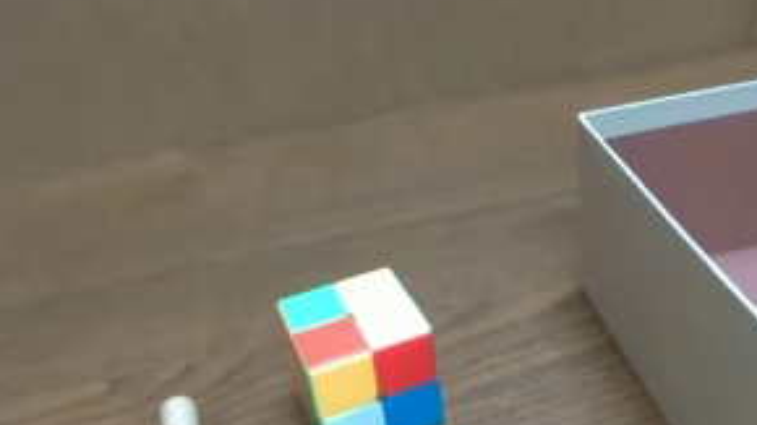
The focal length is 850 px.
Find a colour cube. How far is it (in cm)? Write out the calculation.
Position in the image: (358, 329)
Opposite edges: (300, 384), (431, 340)
Span in the image = sqrt((431 - 300)^2 + (384 - 340)^2) = 138 px
Actual span ≈ 5.1 cm
Distance from the camera = focal length * actual span / span in the image = 850 * 5.1 / 138 = 31.4 cm
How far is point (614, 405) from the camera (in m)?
0.348
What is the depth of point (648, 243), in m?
0.314
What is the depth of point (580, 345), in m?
0.383
